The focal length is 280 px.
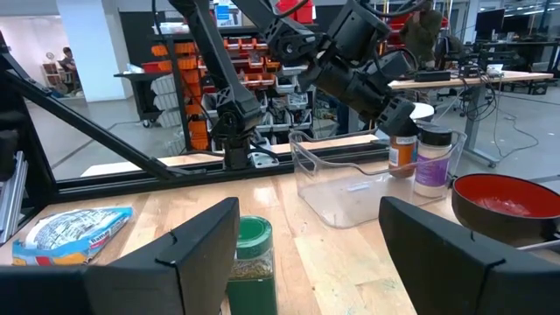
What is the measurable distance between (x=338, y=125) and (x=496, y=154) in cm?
150.4

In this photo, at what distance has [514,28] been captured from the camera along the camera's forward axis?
431.7cm

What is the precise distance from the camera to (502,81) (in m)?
2.18

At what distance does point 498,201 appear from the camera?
0.38m

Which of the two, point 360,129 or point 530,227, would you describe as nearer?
point 530,227

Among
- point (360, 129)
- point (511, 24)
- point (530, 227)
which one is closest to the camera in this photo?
point (530, 227)

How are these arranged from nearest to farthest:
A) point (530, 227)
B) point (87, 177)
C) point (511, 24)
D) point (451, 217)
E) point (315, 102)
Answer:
point (530, 227), point (451, 217), point (87, 177), point (315, 102), point (511, 24)

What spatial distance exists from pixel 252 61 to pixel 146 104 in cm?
197.9

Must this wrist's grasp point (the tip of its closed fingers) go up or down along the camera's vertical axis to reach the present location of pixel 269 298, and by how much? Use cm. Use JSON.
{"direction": "down", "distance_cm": 10.2}

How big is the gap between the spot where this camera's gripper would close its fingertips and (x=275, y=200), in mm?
387

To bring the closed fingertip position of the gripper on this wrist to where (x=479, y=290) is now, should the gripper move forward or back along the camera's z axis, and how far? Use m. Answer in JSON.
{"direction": "back", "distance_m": 0.050}

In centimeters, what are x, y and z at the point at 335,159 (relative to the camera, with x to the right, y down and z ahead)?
(11.5, 0.2, 60.4)

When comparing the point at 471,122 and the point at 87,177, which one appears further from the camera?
the point at 471,122

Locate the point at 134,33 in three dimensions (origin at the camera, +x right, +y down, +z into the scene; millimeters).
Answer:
(-1741, -1481, 3313)

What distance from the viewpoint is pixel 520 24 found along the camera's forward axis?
4.30m

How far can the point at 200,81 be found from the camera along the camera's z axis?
2.37 m

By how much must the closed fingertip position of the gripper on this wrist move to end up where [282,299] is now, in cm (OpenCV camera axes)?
(-1.0, 13.1, 18.9)

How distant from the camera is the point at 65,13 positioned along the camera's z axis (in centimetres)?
412.7

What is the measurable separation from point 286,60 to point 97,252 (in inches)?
15.23

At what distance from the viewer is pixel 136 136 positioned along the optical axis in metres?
3.35

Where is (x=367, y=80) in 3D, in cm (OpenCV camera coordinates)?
(13.3, -12.1, 43.4)

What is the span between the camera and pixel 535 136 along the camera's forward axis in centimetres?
301.1

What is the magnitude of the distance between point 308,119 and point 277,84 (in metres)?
0.37

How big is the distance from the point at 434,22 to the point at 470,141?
1160mm

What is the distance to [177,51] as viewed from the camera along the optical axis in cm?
224.9

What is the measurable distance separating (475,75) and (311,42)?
2443mm

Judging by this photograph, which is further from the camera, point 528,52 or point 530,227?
point 528,52
